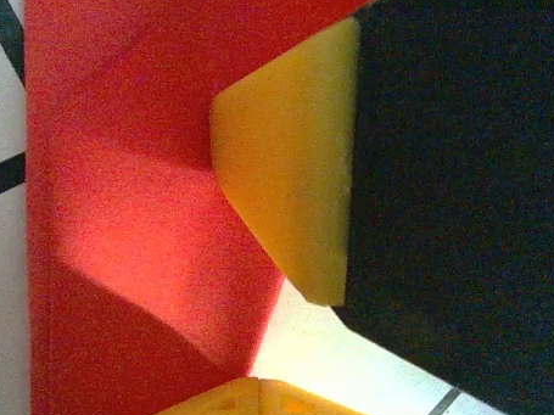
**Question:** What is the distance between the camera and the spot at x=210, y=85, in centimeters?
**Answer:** About 8.5 cm

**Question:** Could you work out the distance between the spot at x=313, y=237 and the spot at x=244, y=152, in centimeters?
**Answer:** About 2.1 cm

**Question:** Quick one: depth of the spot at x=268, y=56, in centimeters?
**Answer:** About 9.2 cm

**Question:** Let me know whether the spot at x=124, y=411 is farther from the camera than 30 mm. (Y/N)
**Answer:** Y

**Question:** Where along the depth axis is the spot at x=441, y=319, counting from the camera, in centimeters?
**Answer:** About 5.3 cm

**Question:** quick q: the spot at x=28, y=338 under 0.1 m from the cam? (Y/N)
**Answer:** Y

